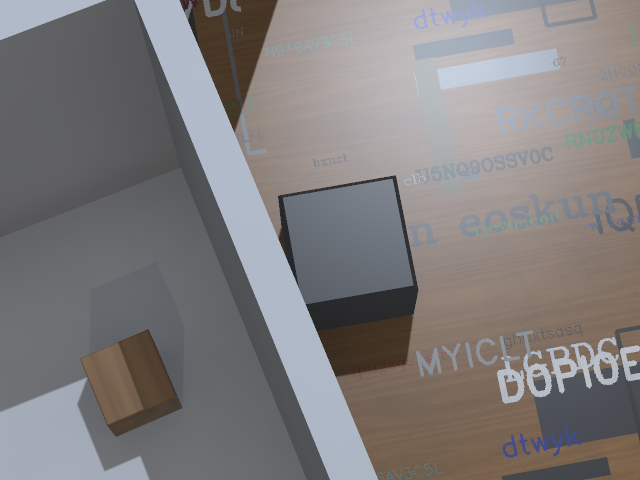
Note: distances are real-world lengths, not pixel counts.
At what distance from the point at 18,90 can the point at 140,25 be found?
0.043 m

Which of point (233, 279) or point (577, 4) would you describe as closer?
point (233, 279)

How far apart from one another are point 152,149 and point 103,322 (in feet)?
0.219

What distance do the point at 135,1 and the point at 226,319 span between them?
176mm

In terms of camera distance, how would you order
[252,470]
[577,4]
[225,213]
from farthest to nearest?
[577,4] > [252,470] > [225,213]

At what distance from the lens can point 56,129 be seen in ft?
1.893

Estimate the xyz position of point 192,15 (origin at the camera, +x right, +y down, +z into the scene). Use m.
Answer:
(-0.049, -0.086, 0.681)

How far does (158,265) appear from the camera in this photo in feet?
2.140

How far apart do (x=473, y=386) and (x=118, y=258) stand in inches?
5.42

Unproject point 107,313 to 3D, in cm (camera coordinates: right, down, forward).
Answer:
(-7.7, 2.7, 64.8)

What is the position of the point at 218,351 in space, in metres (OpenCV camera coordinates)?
(-0.037, 0.040, 0.644)

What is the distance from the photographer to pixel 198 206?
0.636 metres

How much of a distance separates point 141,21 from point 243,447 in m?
0.187

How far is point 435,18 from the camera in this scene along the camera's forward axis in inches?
26.75

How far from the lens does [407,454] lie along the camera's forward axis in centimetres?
63.7

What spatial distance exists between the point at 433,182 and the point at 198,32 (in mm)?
107

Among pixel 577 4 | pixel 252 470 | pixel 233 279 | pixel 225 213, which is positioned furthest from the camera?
pixel 577 4

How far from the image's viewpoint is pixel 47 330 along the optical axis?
646mm

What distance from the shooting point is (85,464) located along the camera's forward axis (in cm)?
63.4

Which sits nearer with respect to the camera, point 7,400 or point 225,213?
point 225,213

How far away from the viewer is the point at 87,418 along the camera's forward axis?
638 millimetres

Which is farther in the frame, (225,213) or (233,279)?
(233,279)

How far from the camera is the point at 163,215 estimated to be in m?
0.657
